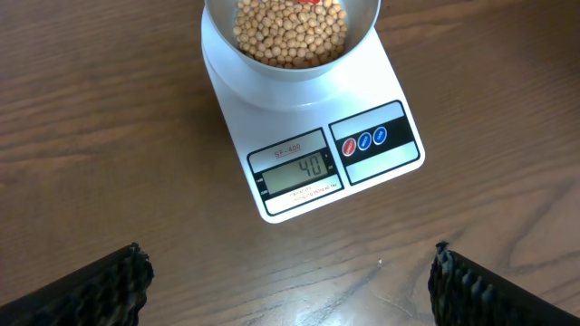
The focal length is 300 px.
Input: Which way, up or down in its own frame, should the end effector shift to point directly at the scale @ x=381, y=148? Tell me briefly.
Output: Move the gripper down.
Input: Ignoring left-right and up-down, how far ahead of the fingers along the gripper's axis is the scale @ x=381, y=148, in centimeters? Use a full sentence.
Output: In the gripper's forward direction, the gap from the tips to the scale @ x=381, y=148 measures 16.6 cm.
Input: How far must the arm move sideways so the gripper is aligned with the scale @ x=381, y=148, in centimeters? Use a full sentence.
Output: Taken left-right from the claw, the scale @ x=381, y=148 is located 7.7 cm to the right.
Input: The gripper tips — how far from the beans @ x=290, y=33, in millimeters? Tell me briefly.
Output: The beans @ x=290, y=33 lies roughly 186 mm from the fingertips.
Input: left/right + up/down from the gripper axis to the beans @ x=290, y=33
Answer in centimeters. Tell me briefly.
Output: Go 0.2 cm to the left and 6.3 cm up.
